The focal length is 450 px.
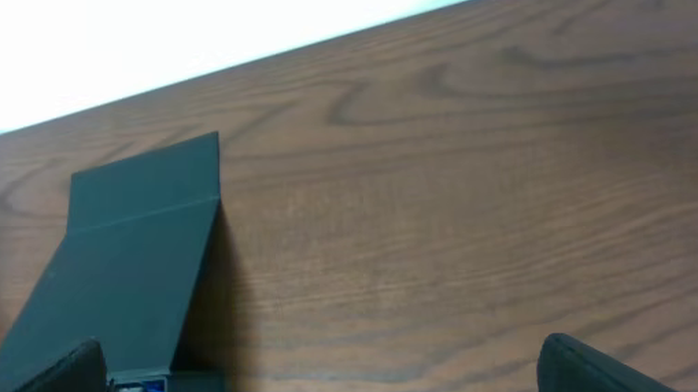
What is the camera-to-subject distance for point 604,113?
1.218 ft

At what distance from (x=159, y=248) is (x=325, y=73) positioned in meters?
0.240

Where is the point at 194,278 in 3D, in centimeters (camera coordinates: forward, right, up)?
(36.7, -13.2, -7.0)

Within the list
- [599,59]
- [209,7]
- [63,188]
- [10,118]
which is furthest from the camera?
[10,118]

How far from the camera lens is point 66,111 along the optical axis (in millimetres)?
554

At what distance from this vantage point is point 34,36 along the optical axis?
0.450 metres

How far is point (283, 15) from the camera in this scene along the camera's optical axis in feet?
1.477

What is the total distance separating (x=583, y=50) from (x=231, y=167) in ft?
1.108

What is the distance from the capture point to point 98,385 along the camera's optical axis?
0.090 meters

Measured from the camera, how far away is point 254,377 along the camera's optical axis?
0.373 meters

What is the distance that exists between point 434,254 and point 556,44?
0.698 feet

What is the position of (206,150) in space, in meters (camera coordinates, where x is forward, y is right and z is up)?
(0.466, -0.153, 0.049)

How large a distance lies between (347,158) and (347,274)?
0.109 metres

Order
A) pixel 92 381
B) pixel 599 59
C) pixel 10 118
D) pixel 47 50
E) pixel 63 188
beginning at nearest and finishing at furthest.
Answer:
pixel 92 381 < pixel 599 59 < pixel 47 50 < pixel 63 188 < pixel 10 118

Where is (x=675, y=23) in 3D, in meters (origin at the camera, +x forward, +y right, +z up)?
(0.380, 0.262, 0.138)

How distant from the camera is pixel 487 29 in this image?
42.5 cm

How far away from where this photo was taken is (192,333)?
401 mm

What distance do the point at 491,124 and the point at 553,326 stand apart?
171 mm

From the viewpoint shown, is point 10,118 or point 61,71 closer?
point 61,71

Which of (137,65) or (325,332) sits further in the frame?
(137,65)

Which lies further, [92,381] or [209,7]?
[209,7]

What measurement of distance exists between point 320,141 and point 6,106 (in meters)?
0.431

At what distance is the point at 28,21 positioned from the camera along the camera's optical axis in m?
0.433
